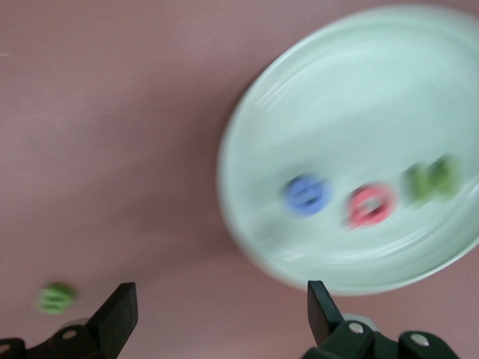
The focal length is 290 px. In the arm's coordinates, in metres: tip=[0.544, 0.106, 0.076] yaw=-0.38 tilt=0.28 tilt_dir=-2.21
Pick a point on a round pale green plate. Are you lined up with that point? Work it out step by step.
Round pale green plate: at (254, 246)
Going straight down, the gripper lands at: (233, 216)
Gap right in the image ≈ 0.018 m
Gap up in the image ≈ -0.010 m
Image right, in the arm's axes = (cos(yaw), sin(yaw)) = (cos(-0.38), sin(-0.38)) = (0.929, -0.371)
Image up, in the arm's axes = (-sin(yaw), cos(yaw)) = (0.371, 0.929)
Move = gap right · image right + gap up · image up = 0.018 · (0.929, -0.371) + (-0.010) · (0.371, 0.929) = (0.013, -0.016) m
New position = tip + move = (0.544, 0.106) + (0.013, -0.016) = (0.557, 0.090) m
Distance to move = √(0.013² + (-0.016)²) = 0.021 m
Lined up (within 0.02 m)? 0.021 ≥ 0.02, so no
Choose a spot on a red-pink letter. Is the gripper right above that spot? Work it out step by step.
Red-pink letter: at (370, 206)
Going straight down, the gripper lands at: (233, 216)
Gap right in the image ≈ 0.107 m
Gap up in the image ≈ 0.014 m
Image right, in the arm's axes = (cos(yaw), sin(yaw)) = (cos(-0.38), sin(-0.38)) = (0.929, -0.371)
Image up, in the arm's axes = (-sin(yaw), cos(yaw)) = (0.371, 0.929)
Move = gap right · image right + gap up · image up = 0.107 · (0.929, -0.371) + 0.014 · (0.371, 0.929) = (0.105, -0.027) m
New position = tip + move = (0.544, 0.106) + (0.105, -0.027) = (0.649, 0.079) m
Distance to move = √(0.105² + (-0.027)²) = 0.108 m
Lined up (within 0.02 m)? 0.108 ≥ 0.02, so no
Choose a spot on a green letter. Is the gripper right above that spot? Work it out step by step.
Green letter: at (432, 179)
Going straight down, the gripper lands at: (233, 216)
Gap right in the image ≈ 0.150 m
Gap up in the image ≈ 0.035 m
Image right, in the arm's axes = (cos(yaw), sin(yaw)) = (cos(-0.38), sin(-0.38)) = (0.929, -0.371)
Image up, in the arm's axes = (-sin(yaw), cos(yaw)) = (0.371, 0.929)
Move = gap right · image right + gap up · image up = 0.150 · (0.929, -0.371) + 0.035 · (0.371, 0.929) = (0.152, -0.023) m
New position = tip + move = (0.544, 0.106) + (0.152, -0.023) = (0.696, 0.083) m
Distance to move = √(0.152² + (-0.023)²) = 0.154 m
Lined up (within 0.02 m)? 0.154 ≥ 0.02, so no
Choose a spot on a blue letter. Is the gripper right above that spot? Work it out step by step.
Blue letter: at (307, 194)
Going straight down, the gripper lands at: (233, 216)
Gap right in the image ≈ 0.057 m
Gap up in the image ≈ 0.024 m
Image right, in the arm's axes = (cos(yaw), sin(yaw)) = (cos(-0.38), sin(-0.38)) = (0.929, -0.371)
Image up, in the arm's axes = (-sin(yaw), cos(yaw)) = (0.371, 0.929)
Move = gap right · image right + gap up · image up = 0.057 · (0.929, -0.371) + 0.024 · (0.371, 0.929) = (0.062, 0.001) m
New position = tip + move = (0.544, 0.106) + (0.062, 0.001) = (0.606, 0.107) m
Distance to move = √(0.062² + 0.001²) = 0.062 m
Lined up (within 0.02 m)? 0.062 ≥ 0.02, so no
